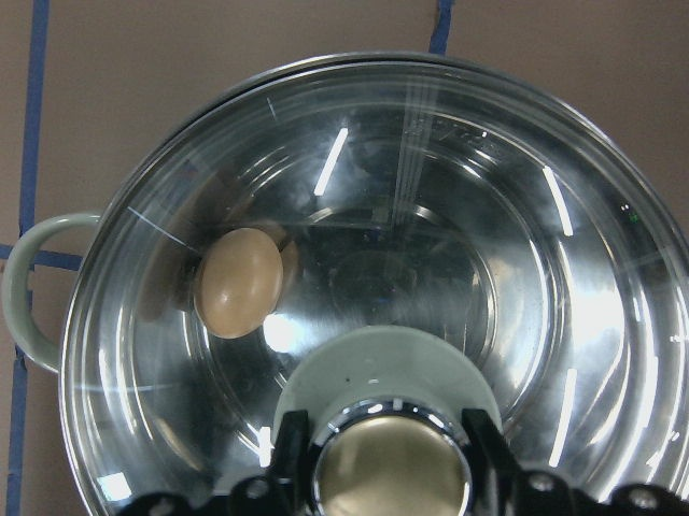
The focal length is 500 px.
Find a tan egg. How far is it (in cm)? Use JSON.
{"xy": [240, 271], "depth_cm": 24.7}
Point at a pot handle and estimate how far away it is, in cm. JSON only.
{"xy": [44, 352], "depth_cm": 20.7}
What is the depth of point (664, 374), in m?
0.195
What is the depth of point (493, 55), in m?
0.301
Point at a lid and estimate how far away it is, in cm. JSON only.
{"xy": [491, 237], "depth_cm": 26.7}
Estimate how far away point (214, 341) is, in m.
0.263
